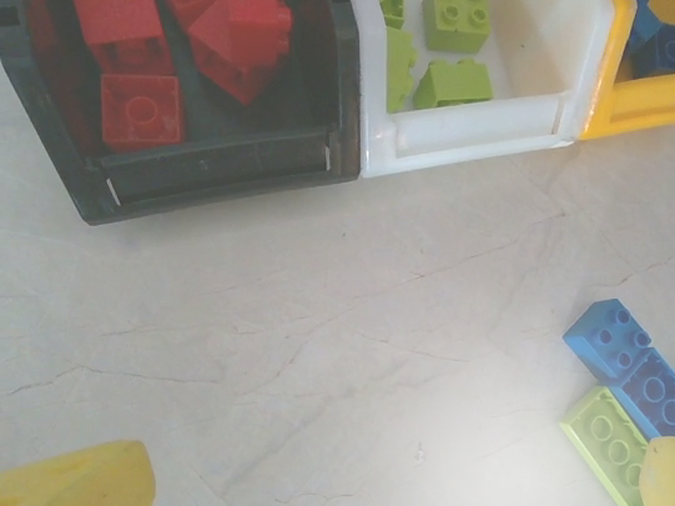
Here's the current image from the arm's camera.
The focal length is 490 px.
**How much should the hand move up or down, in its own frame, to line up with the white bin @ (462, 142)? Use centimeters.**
up by 2.8 centimeters

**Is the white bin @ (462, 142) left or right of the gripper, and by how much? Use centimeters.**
right by 3.4 centimeters

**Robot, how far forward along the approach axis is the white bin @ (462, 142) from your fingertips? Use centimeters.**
17.6 centimeters

